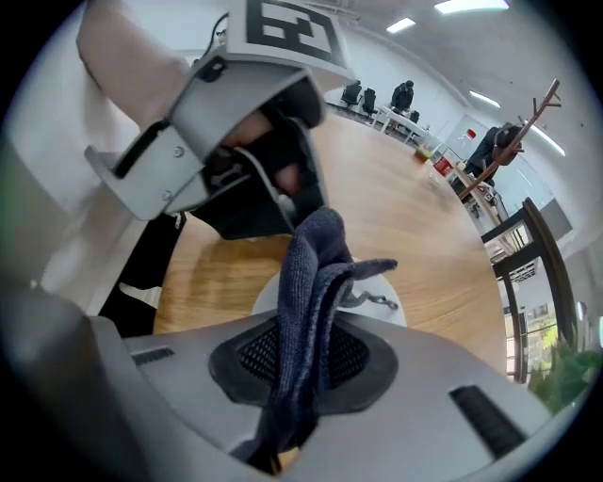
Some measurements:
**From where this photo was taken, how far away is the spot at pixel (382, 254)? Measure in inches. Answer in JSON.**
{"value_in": 6.6}

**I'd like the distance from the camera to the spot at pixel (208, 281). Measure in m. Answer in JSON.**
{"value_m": 0.115}

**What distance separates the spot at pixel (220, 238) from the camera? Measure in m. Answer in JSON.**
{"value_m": 0.137}

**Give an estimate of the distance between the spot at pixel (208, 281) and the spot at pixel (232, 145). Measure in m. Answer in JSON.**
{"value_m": 0.113}

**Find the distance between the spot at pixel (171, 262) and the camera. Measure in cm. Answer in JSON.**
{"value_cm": 11.3}

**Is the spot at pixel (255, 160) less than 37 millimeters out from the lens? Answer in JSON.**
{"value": false}

